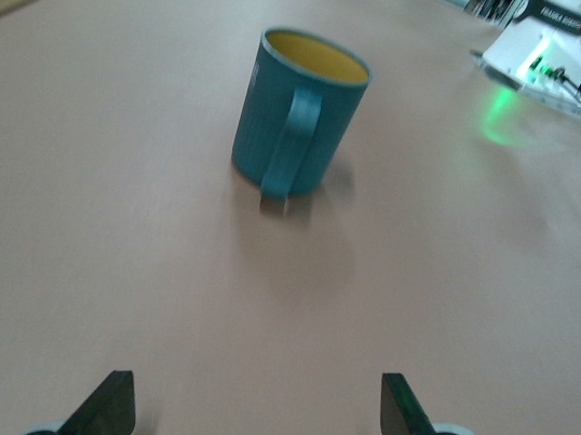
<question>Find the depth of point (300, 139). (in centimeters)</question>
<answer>25.2</answer>
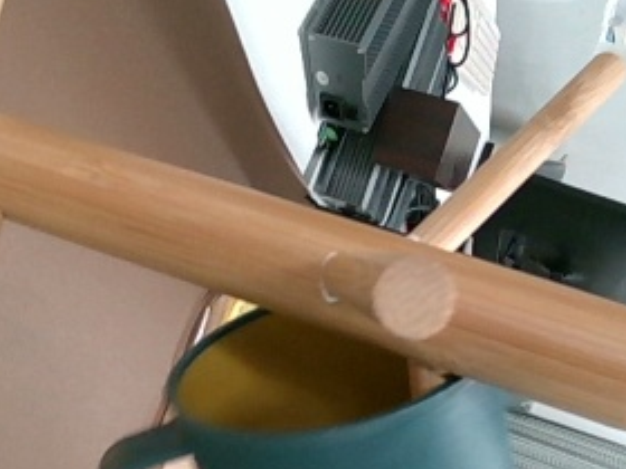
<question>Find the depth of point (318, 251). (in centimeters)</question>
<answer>17.9</answer>
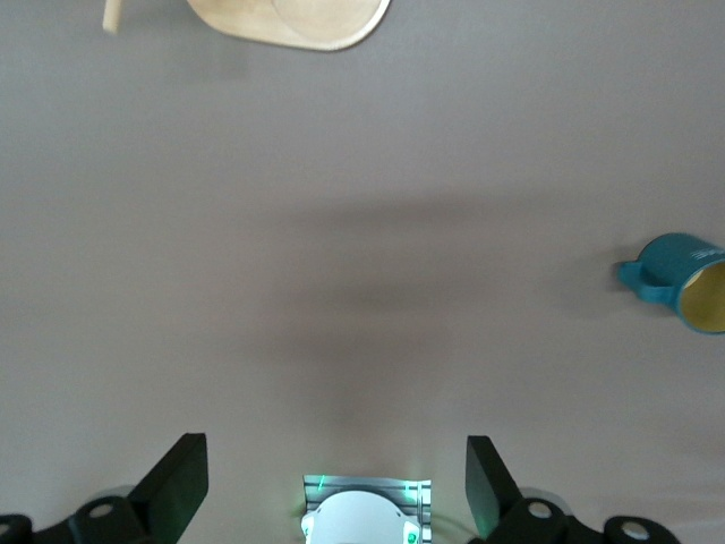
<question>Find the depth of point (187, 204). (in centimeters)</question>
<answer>52.8</answer>
